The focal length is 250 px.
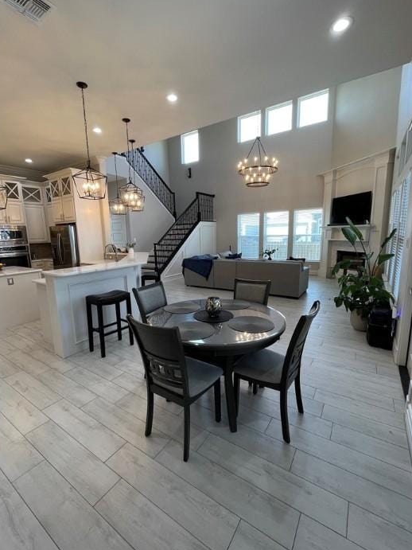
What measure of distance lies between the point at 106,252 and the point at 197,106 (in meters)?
3.72

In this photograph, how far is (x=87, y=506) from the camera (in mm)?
1420

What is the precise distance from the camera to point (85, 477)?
5.22ft

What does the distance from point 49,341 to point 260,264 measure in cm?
434

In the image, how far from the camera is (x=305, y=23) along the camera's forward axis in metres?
2.29

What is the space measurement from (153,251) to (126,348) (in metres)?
5.49

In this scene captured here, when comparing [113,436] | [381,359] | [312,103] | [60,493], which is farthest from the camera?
[312,103]

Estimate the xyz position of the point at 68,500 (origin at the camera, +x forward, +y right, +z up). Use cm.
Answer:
(145, -81, -132)

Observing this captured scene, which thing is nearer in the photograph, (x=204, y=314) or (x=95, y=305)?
(x=204, y=314)

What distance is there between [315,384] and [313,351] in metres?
0.74

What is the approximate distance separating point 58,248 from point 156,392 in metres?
5.32

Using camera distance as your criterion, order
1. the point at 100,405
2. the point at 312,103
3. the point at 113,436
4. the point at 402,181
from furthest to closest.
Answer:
the point at 312,103, the point at 402,181, the point at 100,405, the point at 113,436

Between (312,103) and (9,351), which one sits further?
(312,103)

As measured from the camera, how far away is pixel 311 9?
2152 mm

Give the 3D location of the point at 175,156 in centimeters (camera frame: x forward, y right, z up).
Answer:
(1057, -133, 506)

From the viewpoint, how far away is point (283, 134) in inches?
332

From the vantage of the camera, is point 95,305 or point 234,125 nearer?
point 95,305

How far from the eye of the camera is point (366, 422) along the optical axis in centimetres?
205

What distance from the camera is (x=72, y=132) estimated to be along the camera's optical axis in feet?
14.2

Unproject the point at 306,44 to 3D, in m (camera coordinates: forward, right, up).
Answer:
(2.54, 1.01, 2.33)

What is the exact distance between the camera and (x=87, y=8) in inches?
79.2

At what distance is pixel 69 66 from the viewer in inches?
105

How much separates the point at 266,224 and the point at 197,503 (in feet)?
28.2
